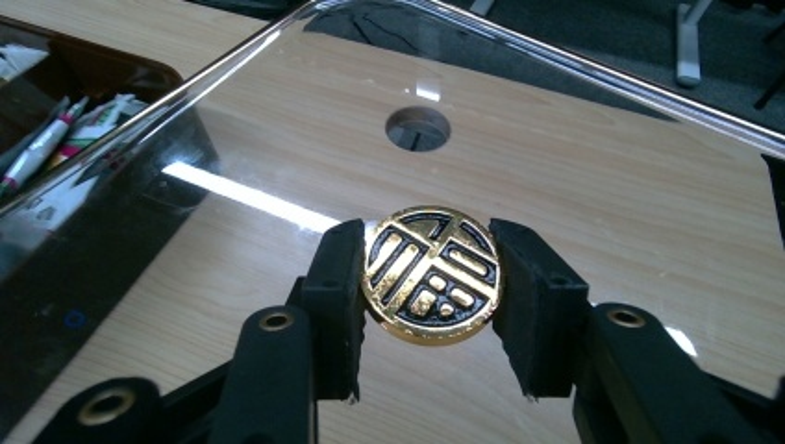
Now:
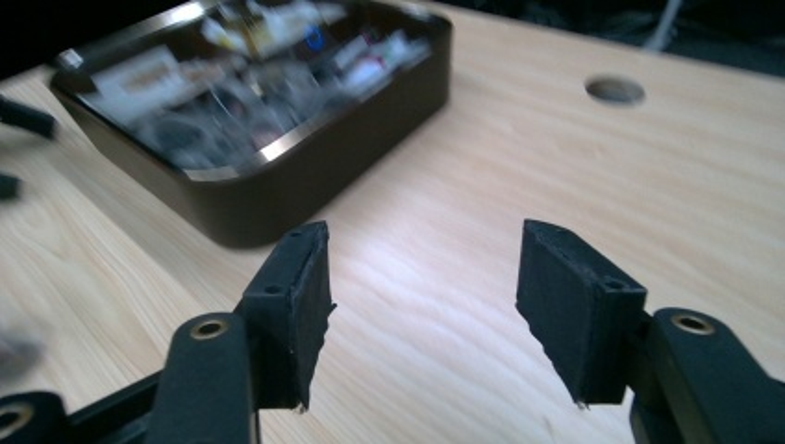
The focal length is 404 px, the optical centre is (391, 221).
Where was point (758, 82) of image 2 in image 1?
[557, 97]
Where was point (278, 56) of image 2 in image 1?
out of view
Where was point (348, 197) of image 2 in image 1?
[62, 378]
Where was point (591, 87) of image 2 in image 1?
[390, 121]
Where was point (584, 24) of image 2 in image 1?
out of view
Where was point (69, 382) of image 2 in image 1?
out of view
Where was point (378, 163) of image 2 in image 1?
[110, 304]
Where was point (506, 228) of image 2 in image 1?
hidden
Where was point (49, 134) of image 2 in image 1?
out of view
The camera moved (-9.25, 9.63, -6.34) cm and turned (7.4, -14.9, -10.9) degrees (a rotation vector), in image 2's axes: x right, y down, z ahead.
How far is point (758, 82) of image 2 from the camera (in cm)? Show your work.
Same point in image 1: (557, 97)
Lens distortion: small
Corrected for the turn = (557, 97) rotated by (-7.4, 14.9, 10.9) degrees = (710, 185)
Shift in y = 185 - 82 = 103 px
Pixels from centre = 185 - 221 = -36 px
Depth = (focal length * move down - pixels from centre * move ahead) / shift = (404 * 9.63 - (-36) * (-6.34)) / 103 = (3890.52 - 228.24) / 103 = 3662.28 / 103 = 35.6 cm
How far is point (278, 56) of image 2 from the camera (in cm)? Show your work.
Same point in image 1: out of view, so can't triangulate
Estimated depth ≈ 34.1 cm
